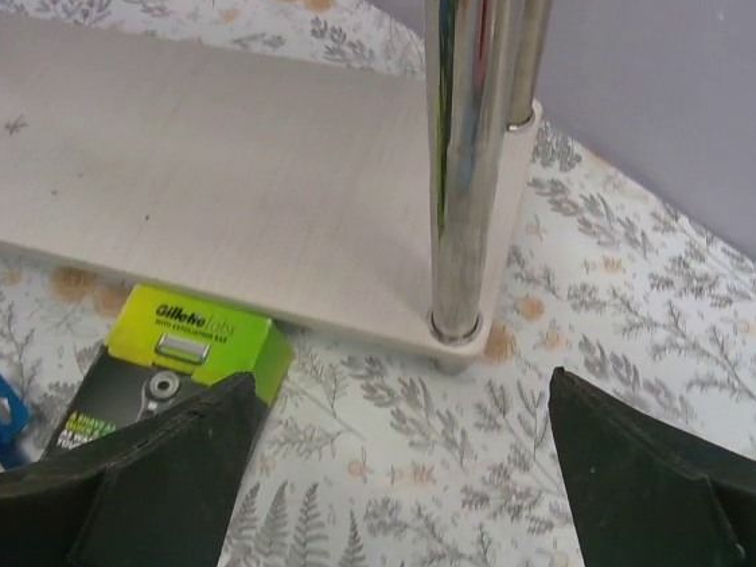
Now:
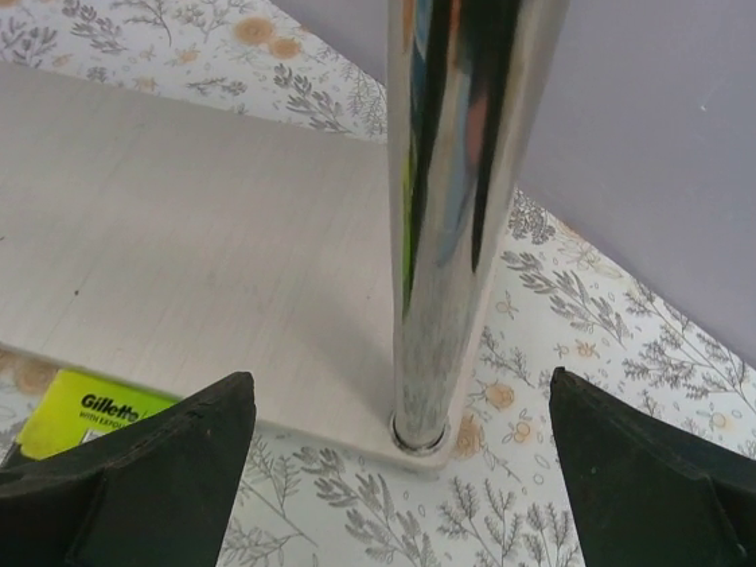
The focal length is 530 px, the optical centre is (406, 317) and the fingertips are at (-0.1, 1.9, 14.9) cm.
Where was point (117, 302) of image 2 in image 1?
[183, 224]
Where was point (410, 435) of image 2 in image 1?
[447, 326]
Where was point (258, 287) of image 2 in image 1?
[306, 207]
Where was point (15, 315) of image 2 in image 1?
[96, 239]
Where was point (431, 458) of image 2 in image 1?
[466, 348]
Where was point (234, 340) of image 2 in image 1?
[287, 252]
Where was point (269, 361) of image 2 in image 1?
[318, 269]
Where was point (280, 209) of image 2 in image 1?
[322, 140]
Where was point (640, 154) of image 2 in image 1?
[660, 70]
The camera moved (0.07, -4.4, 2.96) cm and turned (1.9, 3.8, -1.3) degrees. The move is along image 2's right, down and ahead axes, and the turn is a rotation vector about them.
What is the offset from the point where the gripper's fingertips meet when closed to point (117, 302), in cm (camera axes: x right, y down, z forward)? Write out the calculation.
Match in image 1: (183, 224)
Lens distortion: small
Without the rotation = (183, 224) rotated by (-1.9, -3.8, 1.3) degrees = (144, 234)
Parallax in y = 234 − 302 = -68 px
Pixels from centre = 234 − 317 = -83 px
Depth = (focal length × move down − pixels from centre × move ahead) ÷ parallax = (530 × (-4.4) − (-83) × 2.96) ÷ (-68) = (-2332 − (-245.68)) ÷ (-68) = -2086.32 ÷ (-68) = 30.7 cm
Right of the camera = (x − centre x) × depth ÷ focal length = (117 − 406) × 30.7 ÷ 530 = -16.7 cm
Down from the camera = (y − centre y) × depth ÷ focal length = (302 − 317) × 30.7 ÷ 530 = -0.9 cm
From the fingertips = (right, down, depth) − fingertips = (-16.7, -0.9, 30.7) − (-0.1, 1.9, 14.9) = (-16.6, -2.8, 15.8) cm
Between the fingers? no
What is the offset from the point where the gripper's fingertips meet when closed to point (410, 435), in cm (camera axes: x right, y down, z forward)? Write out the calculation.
Match in image 1: (447, 326)
Lens distortion: small
Without the rotation = (447, 326) rotated by (-1.9, -3.8, 1.3) degrees = (411, 344)
Parallax in y = 344 − 435 = -91 px
Pixels from centre = 344 − 317 = 27 px
Depth = (focal length × move down − pixels from centre × move ahead) ÷ parallax = (530 × (-4.4) − 27 × 2.96) ÷ (-91) = (-2332 − 79.92) ÷ (-91) = -2411.92 ÷ (-91) = 26.5 cm
Right of the camera = (x − centre x) × depth ÷ focal length = (410 − 406) × 26.5 ÷ 530 = 0.2 cm
Down from the camera = (y − centre y) × depth ÷ focal length = (435 − 317) × 26.5 ÷ 530 = 5.9 cm
From the fingertips = (right, down, depth) − fingertips = (0.2, 5.9, 26.5) − (-0.1, 1.9, 14.9) = (0.3, 4.0, 11.6) cm
Between the fingers? no
